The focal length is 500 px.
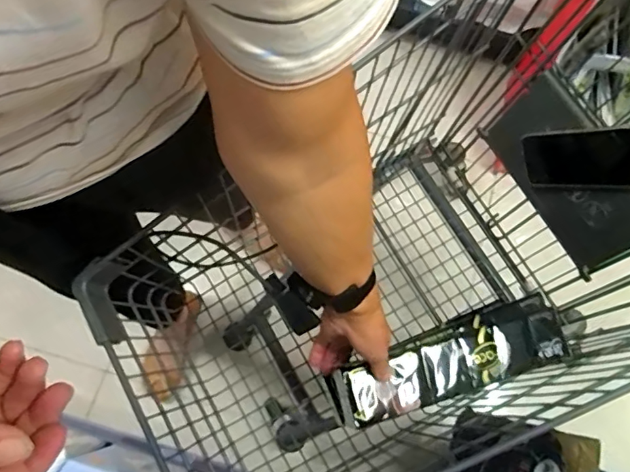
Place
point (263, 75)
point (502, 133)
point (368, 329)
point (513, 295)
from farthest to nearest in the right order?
1. point (513, 295)
2. point (502, 133)
3. point (368, 329)
4. point (263, 75)

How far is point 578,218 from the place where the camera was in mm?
690

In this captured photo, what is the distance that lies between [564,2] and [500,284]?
18.33 inches

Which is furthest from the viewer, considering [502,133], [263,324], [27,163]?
[263,324]

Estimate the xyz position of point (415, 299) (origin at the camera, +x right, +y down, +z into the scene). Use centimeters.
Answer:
(16.8, 10.7, 82.9)

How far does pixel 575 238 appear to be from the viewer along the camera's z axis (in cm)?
70.7

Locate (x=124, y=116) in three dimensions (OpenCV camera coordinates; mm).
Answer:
(-133, -84, 356)

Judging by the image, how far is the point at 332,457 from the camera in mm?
1198

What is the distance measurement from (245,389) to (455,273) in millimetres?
631

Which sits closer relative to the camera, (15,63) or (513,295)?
(15,63)

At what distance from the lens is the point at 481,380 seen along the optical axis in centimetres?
63.6

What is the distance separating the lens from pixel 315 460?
3.887ft

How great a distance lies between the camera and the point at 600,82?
1142mm

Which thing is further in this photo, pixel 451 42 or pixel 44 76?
pixel 451 42

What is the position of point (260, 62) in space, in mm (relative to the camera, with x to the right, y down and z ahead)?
(-25, -79, 227)

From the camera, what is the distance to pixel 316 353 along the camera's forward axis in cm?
63.6

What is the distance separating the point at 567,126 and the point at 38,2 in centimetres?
65.7

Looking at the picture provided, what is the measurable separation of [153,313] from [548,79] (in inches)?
24.73

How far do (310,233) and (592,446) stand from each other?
435 mm

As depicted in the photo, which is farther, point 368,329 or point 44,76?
point 368,329

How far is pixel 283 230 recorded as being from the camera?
1.289ft

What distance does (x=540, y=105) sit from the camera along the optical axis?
68.4 cm

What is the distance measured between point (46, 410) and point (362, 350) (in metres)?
0.329
